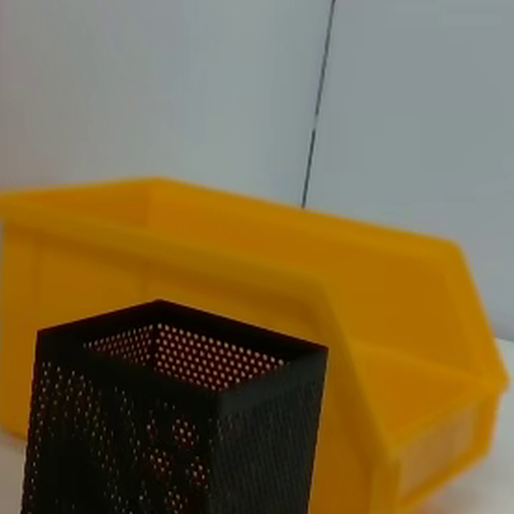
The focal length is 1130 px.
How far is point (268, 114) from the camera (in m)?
0.849
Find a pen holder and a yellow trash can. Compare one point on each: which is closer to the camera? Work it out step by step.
Pen holder: pixel (169, 492), depth ≈ 33.4 cm
Yellow trash can: pixel (295, 295), depth ≈ 43.5 cm
Compare the depths: 33.4 < 43.5
Closer: pen holder
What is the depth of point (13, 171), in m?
0.614
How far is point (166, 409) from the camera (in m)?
0.332
